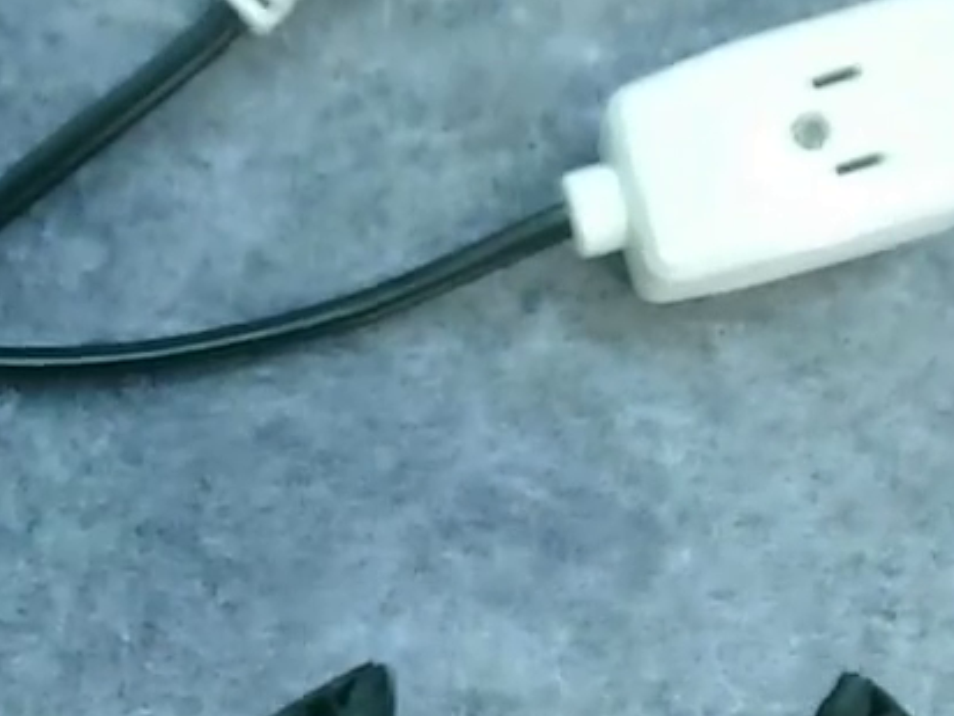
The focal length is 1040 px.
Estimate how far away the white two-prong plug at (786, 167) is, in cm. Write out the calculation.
Actual size ≈ 3.1 cm
Edge pixels: (748, 37), (816, 268)
Apparent size = sqrt((816 - 748)^2 + (268 - 37)^2) = 241 px
Distance = focal length * actual size / apparent size = 1040 * 3.1 / 241 = 13.4 cm
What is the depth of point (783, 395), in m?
0.153
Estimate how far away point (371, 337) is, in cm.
15.0
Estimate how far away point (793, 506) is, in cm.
15.3
